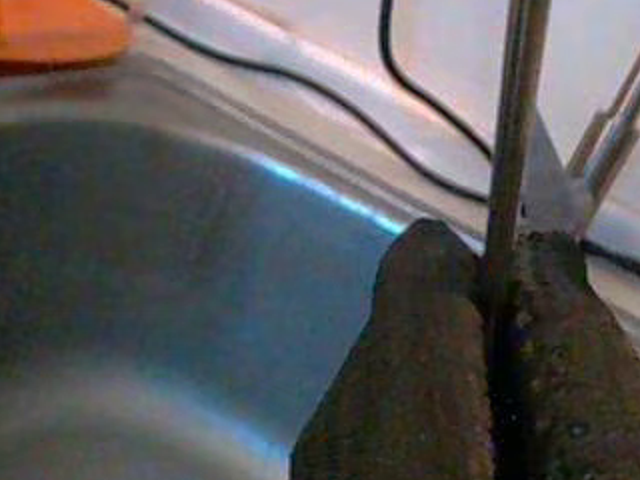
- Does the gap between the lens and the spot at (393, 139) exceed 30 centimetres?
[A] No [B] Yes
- [B] Yes
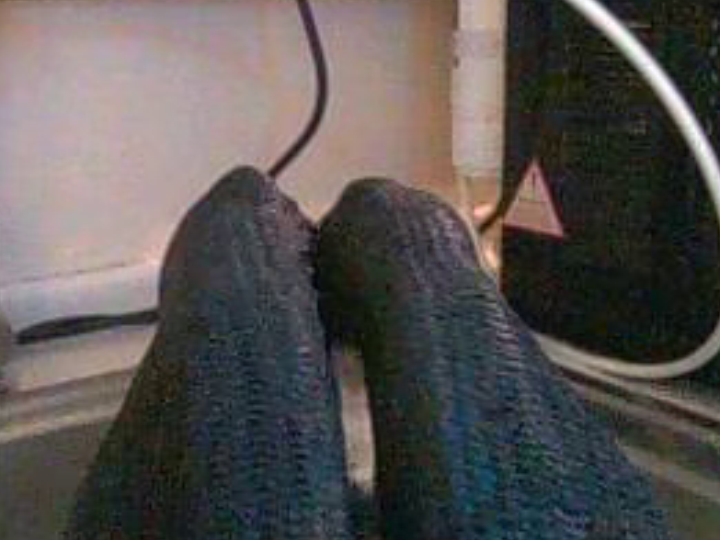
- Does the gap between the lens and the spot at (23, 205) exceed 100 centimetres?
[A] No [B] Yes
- [A] No
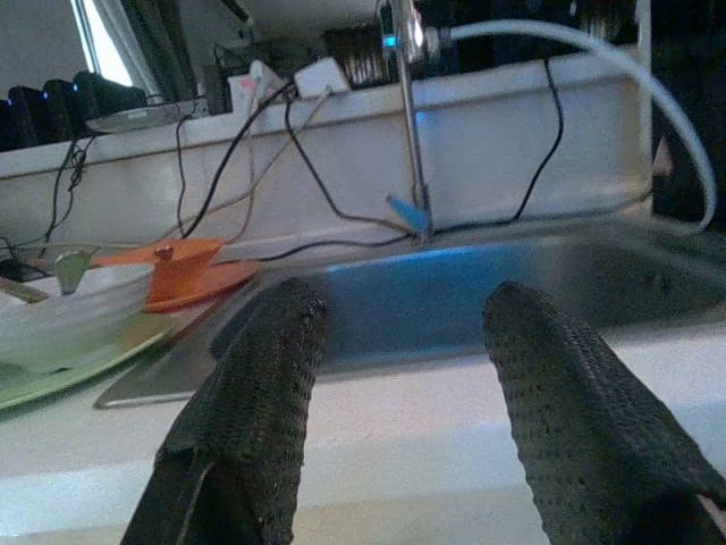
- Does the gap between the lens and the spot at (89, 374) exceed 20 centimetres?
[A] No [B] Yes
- [B] Yes
